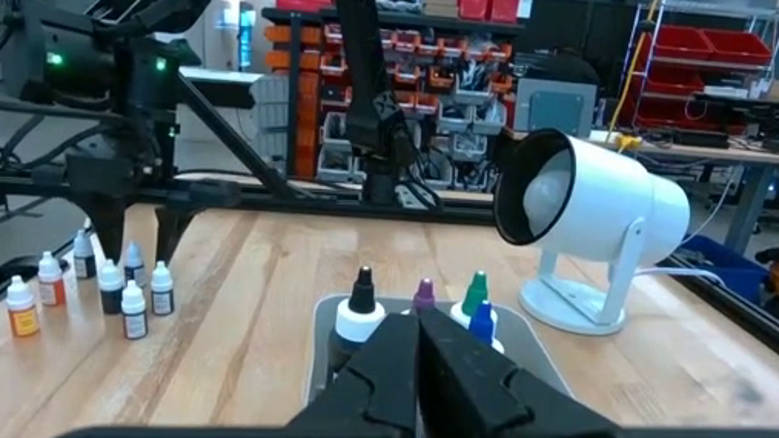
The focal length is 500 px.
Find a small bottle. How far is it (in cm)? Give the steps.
Position in the image: (20, 305)
Opposite edges: (15, 275), (26, 336)
Size in the image = √((26 − 15)² + (336 − 275)²) = 62 px
Actual size ≈ 4.9 cm
Depth = focal length × actual size / size in the image = 500 × 4.9 / 62 = 39.5 cm
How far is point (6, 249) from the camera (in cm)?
244.7
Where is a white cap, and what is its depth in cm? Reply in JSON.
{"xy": [109, 277], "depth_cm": 42.9}
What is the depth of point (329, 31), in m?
2.310
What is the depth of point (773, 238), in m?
3.158
